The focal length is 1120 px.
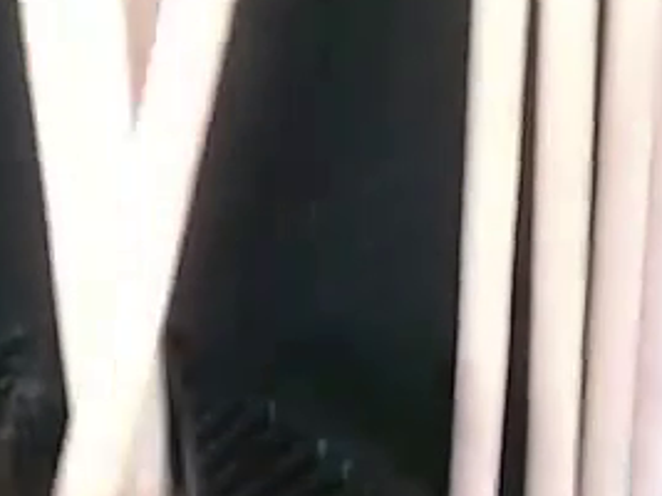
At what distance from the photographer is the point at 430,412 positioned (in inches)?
5.84

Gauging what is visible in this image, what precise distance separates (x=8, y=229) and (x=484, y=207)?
0.056 meters

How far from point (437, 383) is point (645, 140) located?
3.9 centimetres

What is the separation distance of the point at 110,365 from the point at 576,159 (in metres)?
0.058

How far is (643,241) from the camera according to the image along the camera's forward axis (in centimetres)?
14.0

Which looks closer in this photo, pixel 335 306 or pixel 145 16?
pixel 145 16

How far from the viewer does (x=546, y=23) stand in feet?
0.416

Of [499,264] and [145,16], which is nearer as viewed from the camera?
[145,16]

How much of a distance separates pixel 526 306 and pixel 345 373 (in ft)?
0.077

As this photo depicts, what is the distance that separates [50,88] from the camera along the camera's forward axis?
0.115 meters

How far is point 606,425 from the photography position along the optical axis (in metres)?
0.150

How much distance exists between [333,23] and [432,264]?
0.033 m

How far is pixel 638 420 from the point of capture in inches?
5.95

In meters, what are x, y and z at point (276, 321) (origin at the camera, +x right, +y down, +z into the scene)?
(-0.007, 0.009, 0.138)

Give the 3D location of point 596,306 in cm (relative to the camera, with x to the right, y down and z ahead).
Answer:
(3.2, 0.7, 14.3)

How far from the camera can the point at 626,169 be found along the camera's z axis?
0.135m

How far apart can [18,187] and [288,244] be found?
1.28 inches

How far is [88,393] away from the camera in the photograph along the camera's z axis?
12.4 cm

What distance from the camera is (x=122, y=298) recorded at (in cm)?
12.1

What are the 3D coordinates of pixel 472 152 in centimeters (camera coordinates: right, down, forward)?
(1.6, -1.1, 13.3)
